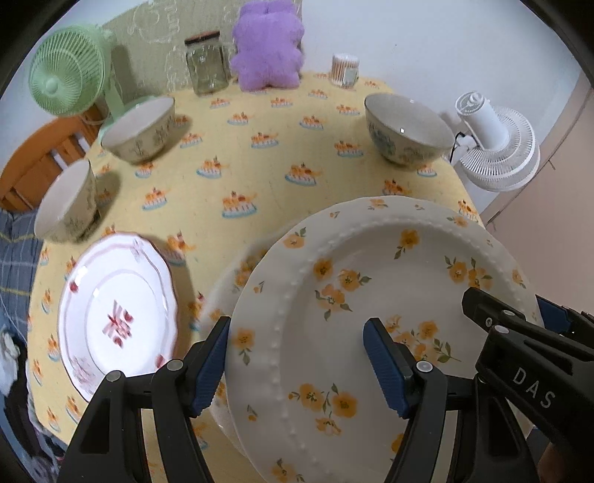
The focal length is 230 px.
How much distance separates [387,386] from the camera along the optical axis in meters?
0.08

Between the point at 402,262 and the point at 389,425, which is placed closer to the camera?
the point at 389,425

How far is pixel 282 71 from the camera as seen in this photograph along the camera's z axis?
317 millimetres

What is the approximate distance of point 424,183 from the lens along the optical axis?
263 millimetres

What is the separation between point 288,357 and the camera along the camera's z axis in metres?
0.10

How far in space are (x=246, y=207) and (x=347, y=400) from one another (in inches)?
7.95

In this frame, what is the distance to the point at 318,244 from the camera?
5.04 inches

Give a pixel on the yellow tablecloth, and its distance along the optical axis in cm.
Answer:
[259, 167], 26.0 cm

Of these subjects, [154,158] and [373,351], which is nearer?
[373,351]

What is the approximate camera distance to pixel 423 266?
0.460 ft

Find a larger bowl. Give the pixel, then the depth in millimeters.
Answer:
(408, 128), 262 millimeters

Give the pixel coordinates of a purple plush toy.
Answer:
(267,44)

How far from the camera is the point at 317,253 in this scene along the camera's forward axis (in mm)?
125

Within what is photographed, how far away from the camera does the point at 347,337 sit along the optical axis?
123 millimetres

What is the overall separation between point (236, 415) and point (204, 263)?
0.511ft

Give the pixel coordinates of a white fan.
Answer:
[493, 145]

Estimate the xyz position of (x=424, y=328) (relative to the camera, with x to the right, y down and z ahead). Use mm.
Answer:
(81, 44, 127)

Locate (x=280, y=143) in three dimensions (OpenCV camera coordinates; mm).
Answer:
(-26, -157, 280)

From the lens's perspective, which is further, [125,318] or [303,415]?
[125,318]

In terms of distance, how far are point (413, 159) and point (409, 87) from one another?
0.44 metres

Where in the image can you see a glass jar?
(206, 62)

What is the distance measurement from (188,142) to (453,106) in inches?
29.29

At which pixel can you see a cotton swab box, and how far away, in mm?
(345, 68), 336 mm
